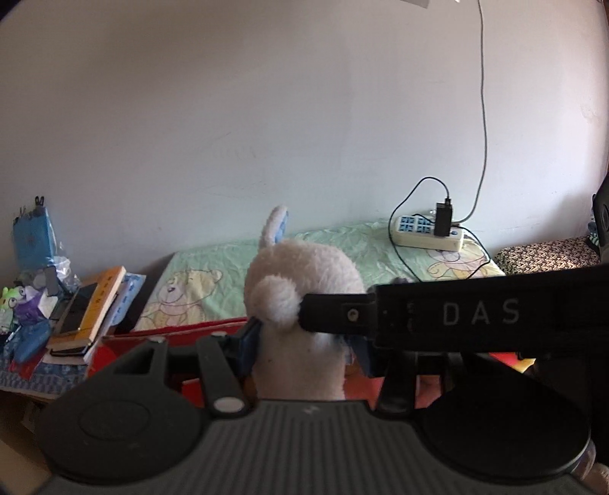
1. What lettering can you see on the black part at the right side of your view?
The black part has the letters "DAS" on it in a light colour.
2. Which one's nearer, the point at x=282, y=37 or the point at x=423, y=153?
the point at x=282, y=37
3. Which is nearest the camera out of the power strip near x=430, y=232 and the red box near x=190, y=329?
the red box
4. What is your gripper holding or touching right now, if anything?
My gripper appears to be holding a fluffy white plush toy.
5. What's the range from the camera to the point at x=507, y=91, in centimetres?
56.0 centimetres
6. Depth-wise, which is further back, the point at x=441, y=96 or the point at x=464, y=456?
the point at x=441, y=96
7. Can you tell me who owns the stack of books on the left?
No, I can't tell from a photo.
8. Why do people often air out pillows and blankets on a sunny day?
Sunshine and fresh air help dry out moisture and leave them smelling fresher.
